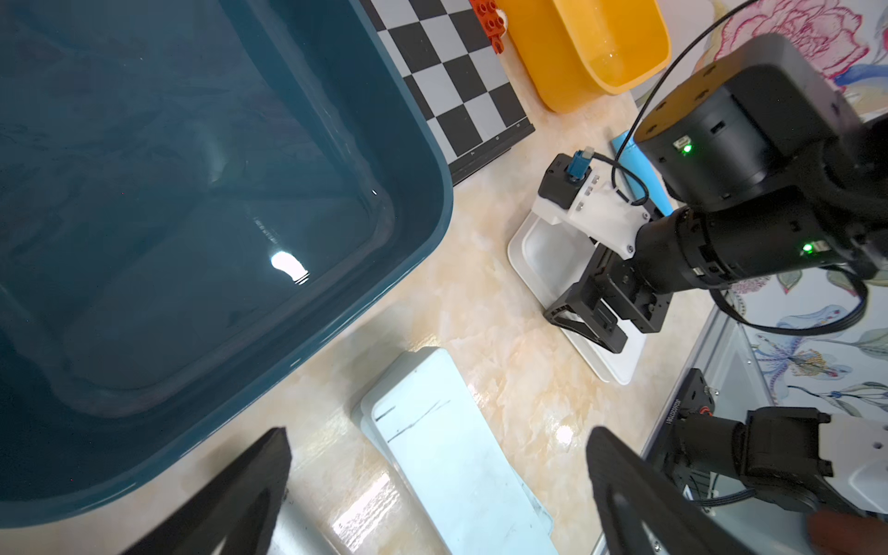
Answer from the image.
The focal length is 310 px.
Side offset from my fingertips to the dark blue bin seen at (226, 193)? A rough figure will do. Left: 14 cm.
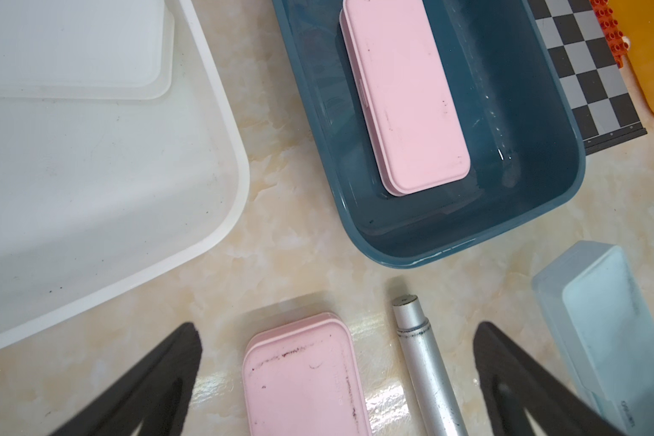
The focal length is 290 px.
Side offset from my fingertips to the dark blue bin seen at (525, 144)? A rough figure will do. Right: 20 cm.
